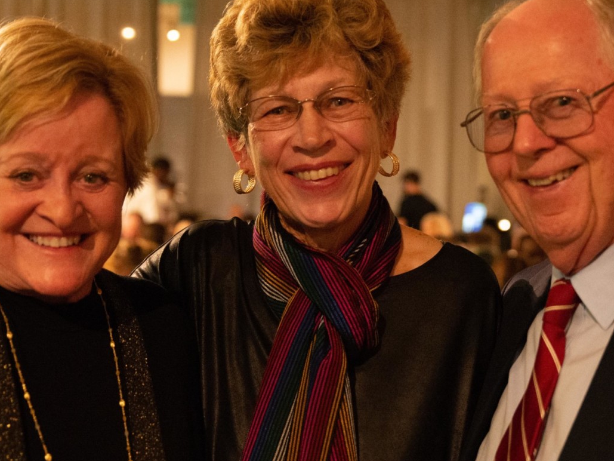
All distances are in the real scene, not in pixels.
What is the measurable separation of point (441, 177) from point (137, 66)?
12042 mm

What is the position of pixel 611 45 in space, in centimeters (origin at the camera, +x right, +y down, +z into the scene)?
(47, -29, 152)

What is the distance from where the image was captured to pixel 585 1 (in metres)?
1.55

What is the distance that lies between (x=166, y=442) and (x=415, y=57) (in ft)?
38.7

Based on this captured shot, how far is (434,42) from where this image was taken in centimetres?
1336

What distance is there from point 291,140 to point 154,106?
10.8 inches

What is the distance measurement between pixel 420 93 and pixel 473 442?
1204 cm

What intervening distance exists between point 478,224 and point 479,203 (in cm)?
165

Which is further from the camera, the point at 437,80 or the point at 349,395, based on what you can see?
the point at 437,80

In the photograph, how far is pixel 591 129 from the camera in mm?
1510

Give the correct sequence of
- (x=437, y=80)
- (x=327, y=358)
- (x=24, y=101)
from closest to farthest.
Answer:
(x=24, y=101), (x=327, y=358), (x=437, y=80)

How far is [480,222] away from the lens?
10.4 metres

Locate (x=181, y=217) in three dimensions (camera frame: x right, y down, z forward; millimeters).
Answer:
(-1138, -117, 9151)

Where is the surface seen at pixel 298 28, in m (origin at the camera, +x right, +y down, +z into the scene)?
(-0.01, -0.37, 1.82)

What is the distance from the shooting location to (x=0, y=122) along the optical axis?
1.49 m

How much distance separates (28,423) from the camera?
1.52 metres

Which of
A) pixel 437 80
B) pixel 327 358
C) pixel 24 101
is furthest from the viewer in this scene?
pixel 437 80

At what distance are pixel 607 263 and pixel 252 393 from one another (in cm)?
70

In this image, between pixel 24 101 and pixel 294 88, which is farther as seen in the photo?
pixel 294 88

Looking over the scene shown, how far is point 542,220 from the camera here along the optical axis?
61.0 inches

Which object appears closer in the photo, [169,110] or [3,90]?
[3,90]

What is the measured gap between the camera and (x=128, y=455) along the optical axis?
1.59 metres

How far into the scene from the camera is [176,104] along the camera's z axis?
13862 millimetres
